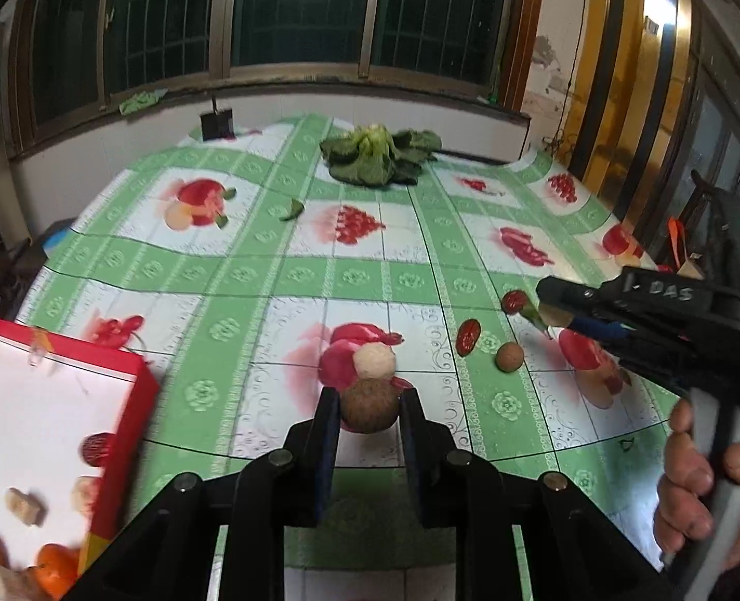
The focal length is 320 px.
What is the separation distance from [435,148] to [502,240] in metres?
0.283

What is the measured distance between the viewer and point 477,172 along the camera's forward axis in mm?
584

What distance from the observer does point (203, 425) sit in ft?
0.531

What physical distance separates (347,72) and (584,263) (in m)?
1.242

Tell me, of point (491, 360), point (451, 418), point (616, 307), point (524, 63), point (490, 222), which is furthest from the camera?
point (524, 63)

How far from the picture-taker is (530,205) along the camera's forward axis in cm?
48.7

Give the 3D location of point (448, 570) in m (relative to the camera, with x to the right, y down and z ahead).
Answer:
(0.040, 0.134, 0.115)

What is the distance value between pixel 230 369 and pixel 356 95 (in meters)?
1.254

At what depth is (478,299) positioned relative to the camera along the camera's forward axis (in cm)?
27.7

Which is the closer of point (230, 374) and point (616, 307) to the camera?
point (616, 307)

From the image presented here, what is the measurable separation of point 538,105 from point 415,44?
0.631 meters

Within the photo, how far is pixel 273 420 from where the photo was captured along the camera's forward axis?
0.172 m

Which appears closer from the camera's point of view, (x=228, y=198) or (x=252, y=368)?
(x=252, y=368)

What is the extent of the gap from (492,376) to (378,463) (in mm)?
106

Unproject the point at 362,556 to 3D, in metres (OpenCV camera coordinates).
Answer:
(-0.004, 0.124, 0.119)

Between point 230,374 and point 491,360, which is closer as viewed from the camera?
point 230,374

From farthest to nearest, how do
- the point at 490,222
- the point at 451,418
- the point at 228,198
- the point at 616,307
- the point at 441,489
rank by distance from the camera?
the point at 490,222 > the point at 228,198 > the point at 451,418 > the point at 616,307 > the point at 441,489

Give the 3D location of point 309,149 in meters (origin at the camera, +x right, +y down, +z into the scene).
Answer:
(-0.094, -0.239, 0.463)

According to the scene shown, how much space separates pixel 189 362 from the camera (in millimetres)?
194

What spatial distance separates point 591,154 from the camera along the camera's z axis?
1099mm

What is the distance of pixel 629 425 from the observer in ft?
0.600

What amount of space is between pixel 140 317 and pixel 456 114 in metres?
1.376

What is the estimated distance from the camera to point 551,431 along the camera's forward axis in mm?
181
